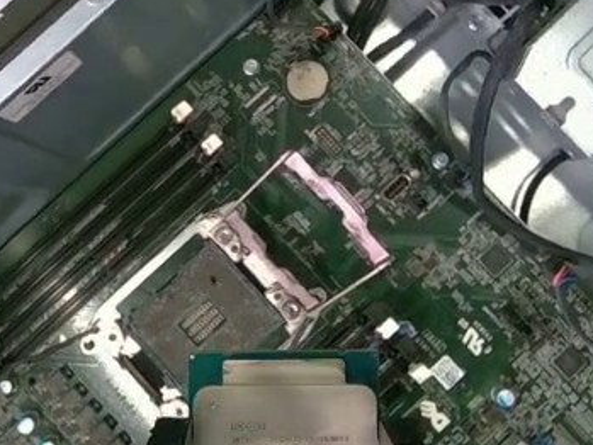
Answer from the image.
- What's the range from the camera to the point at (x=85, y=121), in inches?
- 11 inches
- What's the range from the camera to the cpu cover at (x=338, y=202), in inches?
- 13 inches
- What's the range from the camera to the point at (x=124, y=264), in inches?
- 12 inches
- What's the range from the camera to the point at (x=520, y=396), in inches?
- 13 inches
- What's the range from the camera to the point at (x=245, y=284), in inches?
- 12 inches
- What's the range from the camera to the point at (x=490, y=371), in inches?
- 13 inches
